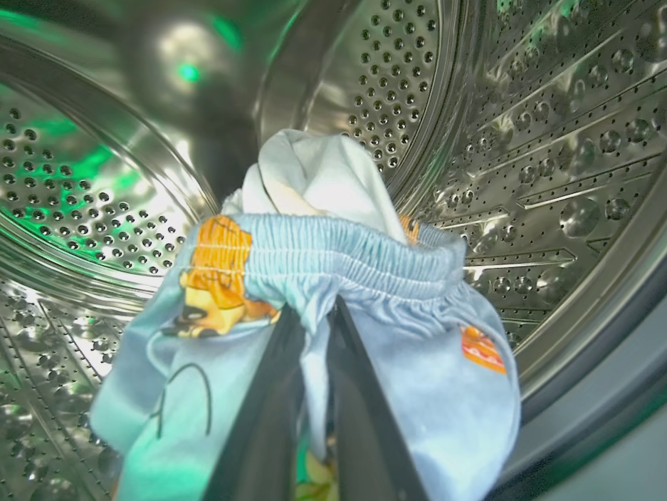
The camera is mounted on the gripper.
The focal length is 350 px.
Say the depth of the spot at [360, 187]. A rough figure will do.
approx. 120 mm
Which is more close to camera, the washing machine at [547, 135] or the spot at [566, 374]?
the spot at [566, 374]
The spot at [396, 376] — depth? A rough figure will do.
approx. 87 mm
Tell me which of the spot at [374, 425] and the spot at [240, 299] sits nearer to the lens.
the spot at [374, 425]
